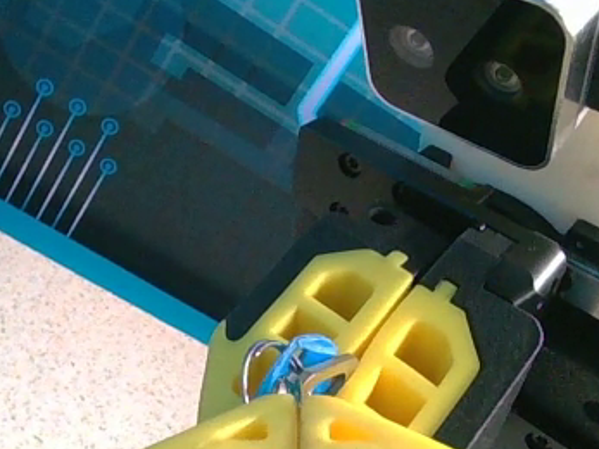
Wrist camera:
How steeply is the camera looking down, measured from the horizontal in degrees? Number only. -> 21
